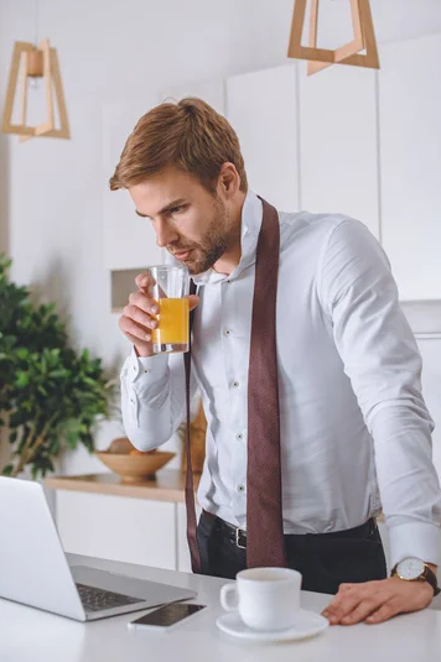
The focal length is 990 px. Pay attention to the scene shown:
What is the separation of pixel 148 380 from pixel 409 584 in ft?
2.56

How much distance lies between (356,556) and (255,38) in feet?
9.33

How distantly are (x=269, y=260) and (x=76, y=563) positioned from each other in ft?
2.36

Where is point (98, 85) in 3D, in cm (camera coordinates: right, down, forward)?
(-59, -119, 479)

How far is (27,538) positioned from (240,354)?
0.68 metres

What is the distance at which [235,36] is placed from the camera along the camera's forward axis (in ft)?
14.0

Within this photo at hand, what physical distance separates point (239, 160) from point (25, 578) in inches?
39.9

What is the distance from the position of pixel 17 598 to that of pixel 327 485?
0.62 m

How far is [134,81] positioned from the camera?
15.2ft

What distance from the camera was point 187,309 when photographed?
1.87 meters

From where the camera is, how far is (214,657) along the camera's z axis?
4.15 ft

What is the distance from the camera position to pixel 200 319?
211 centimetres

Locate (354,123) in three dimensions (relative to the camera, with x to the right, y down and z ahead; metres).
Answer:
(0.46, -0.72, 3.41)

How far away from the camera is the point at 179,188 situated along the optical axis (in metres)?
1.95

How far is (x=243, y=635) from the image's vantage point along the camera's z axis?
1301 millimetres

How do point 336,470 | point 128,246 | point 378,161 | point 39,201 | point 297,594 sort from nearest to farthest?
point 297,594, point 336,470, point 378,161, point 128,246, point 39,201

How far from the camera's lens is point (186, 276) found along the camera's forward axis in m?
1.85

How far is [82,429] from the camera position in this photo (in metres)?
4.54

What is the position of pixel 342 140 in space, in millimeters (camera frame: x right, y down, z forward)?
(426, -666, 3444)

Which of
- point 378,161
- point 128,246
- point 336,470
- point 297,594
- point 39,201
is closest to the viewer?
point 297,594

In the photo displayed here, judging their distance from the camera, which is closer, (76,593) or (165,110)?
(76,593)

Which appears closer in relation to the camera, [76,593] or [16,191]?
[76,593]
